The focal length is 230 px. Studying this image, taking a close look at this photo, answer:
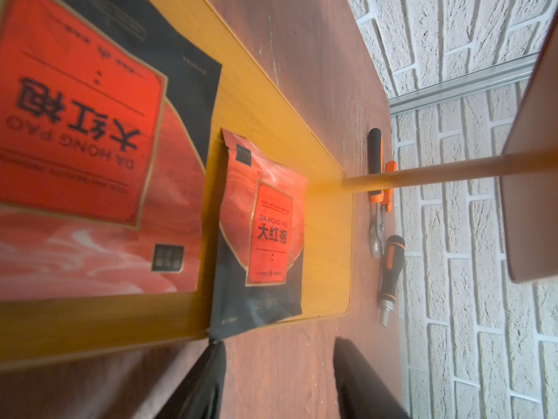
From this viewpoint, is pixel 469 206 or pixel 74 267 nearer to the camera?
pixel 74 267

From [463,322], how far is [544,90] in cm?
56.8

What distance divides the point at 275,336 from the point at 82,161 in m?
0.134

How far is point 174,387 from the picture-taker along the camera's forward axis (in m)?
0.094

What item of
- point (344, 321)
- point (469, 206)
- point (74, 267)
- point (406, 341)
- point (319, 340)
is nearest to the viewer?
point (74, 267)

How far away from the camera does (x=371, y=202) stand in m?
0.371

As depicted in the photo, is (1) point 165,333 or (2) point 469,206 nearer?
(1) point 165,333

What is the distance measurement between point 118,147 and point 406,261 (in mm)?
650

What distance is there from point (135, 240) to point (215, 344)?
0.044m

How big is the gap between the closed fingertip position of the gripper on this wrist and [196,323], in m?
0.037

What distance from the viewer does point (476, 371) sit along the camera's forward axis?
495 mm

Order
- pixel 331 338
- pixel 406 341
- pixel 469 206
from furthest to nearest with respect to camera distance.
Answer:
pixel 406 341 > pixel 469 206 > pixel 331 338

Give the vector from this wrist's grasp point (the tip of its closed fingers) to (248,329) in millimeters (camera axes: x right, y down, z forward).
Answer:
(-16, 1, 18)

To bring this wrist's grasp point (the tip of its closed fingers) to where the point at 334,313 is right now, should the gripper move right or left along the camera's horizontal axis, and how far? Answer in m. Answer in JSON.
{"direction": "right", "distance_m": 0.049}

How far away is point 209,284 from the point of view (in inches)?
4.05

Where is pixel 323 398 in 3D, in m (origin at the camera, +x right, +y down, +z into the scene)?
(0.039, 0.154, 0.200)

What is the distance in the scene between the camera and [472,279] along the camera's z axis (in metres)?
0.510

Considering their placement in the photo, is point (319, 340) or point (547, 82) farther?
point (319, 340)

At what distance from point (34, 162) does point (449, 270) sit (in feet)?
2.211

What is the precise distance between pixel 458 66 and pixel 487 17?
0.381 ft

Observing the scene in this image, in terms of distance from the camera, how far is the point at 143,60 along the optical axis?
8.1cm

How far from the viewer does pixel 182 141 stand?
3.59 inches

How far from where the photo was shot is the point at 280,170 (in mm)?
145

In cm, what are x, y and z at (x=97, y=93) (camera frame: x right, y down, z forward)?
(-5.2, -3.1, 6.9)

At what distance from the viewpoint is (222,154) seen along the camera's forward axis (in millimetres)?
113

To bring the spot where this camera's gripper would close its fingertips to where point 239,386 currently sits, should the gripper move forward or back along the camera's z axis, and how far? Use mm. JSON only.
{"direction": "forward", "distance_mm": 29}

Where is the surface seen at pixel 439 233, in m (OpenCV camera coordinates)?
(0.381, 0.054, 0.550)
